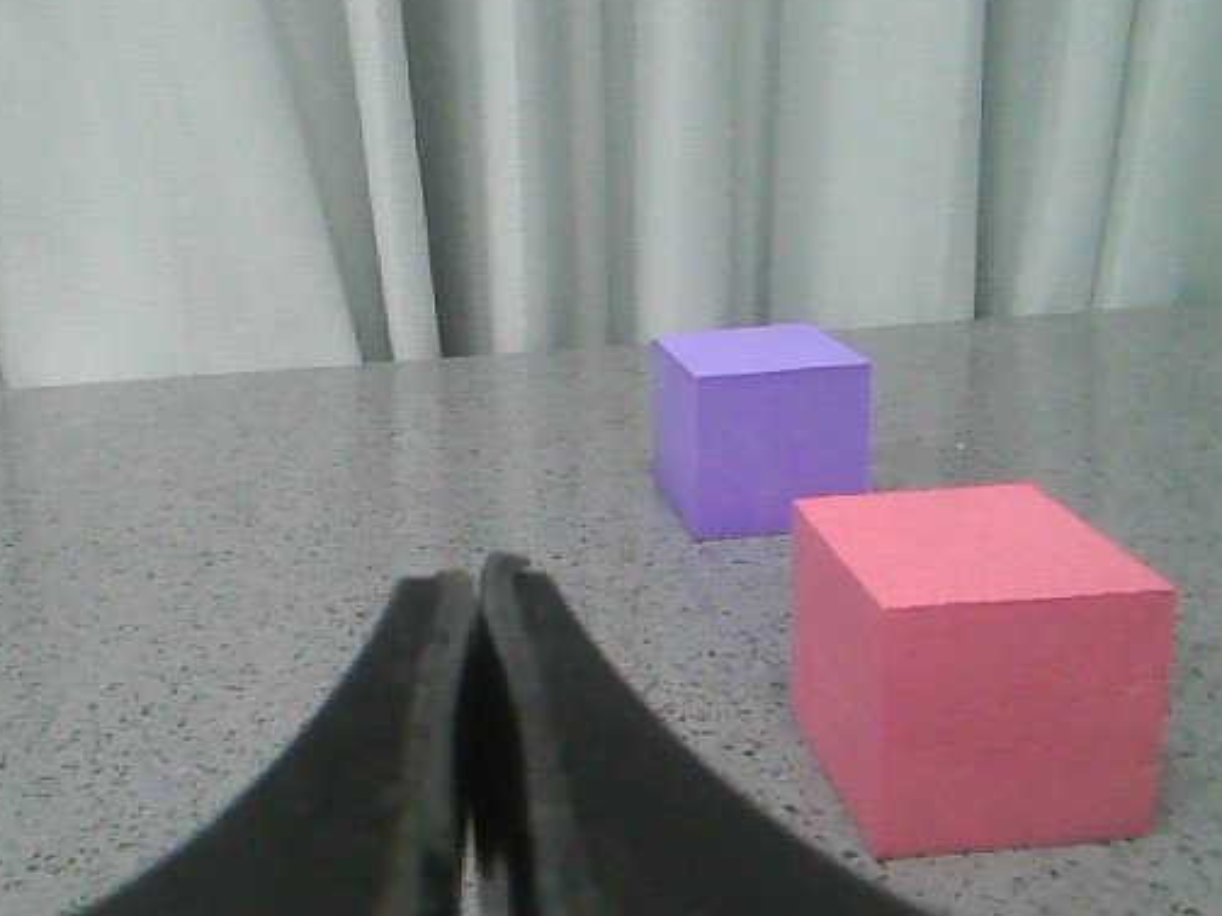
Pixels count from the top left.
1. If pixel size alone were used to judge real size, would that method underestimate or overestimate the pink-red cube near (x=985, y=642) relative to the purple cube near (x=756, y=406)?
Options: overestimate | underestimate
overestimate
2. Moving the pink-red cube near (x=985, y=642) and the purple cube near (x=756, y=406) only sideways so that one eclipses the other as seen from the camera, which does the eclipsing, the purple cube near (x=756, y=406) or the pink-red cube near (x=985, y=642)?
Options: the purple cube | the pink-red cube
the pink-red cube
